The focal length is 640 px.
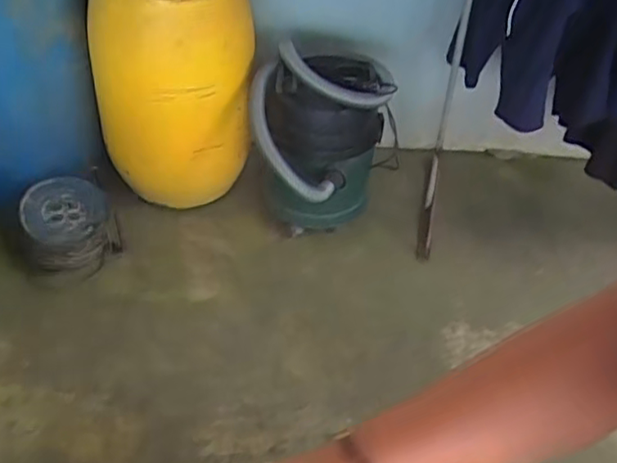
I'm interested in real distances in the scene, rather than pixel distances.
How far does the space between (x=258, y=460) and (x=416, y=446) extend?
1.05 metres

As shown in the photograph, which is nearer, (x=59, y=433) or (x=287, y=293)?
(x=59, y=433)

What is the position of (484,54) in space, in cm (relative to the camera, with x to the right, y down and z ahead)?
(49.6, -50.0, 180.9)

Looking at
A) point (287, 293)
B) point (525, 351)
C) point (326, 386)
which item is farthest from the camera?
point (287, 293)

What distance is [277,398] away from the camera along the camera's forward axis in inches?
63.57

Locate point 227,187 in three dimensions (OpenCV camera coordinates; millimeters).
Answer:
(-271, -146, 2131)

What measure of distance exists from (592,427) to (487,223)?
5.541ft

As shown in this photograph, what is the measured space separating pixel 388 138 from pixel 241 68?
0.50 metres

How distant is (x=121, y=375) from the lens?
1.62 metres

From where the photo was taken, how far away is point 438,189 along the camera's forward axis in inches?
82.28

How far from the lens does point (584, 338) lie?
1.565 feet

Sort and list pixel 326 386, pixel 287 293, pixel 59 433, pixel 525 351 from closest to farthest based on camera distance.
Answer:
1. pixel 525 351
2. pixel 59 433
3. pixel 326 386
4. pixel 287 293

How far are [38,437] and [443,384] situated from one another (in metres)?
1.26

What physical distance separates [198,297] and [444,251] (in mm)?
779

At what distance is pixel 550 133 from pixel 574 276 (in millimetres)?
487

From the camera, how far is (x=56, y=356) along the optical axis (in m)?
1.62

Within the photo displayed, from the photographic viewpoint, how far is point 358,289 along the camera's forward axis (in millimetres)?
2035

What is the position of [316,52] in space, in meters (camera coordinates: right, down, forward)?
(0.023, -0.520, 1.862)

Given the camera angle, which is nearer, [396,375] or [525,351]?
[525,351]

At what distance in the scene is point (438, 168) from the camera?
210.2 cm

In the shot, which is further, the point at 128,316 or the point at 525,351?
the point at 128,316

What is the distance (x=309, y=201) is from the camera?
182.0 centimetres

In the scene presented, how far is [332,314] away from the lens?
199.6cm
